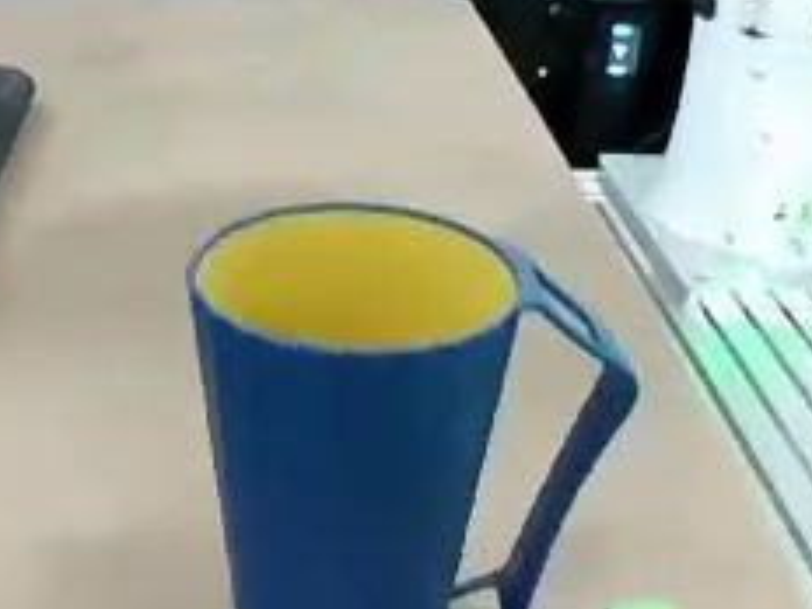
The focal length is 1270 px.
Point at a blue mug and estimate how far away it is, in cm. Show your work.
Location: (330, 274)
Endpoints: (219, 474), (628, 416)
Apparent size = √((628 − 219)² + (474 − 416)²) = 413 px
Real size ≈ 10.1 cm
Depth = focal length × real size ÷ apparent size = 1270 × 10.1 ÷ 413 = 31.1 cm
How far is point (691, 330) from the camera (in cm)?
78.0
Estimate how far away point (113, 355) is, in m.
0.484
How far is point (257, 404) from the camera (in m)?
0.276
